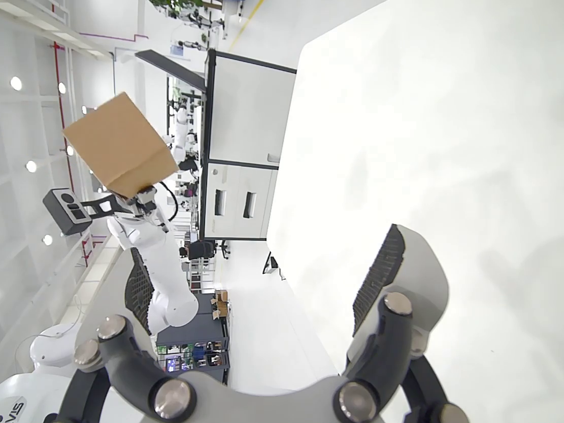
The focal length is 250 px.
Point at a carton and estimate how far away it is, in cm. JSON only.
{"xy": [119, 144], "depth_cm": 25.7}
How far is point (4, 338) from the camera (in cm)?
408.6
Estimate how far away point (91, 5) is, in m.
5.00
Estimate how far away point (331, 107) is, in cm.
48.8
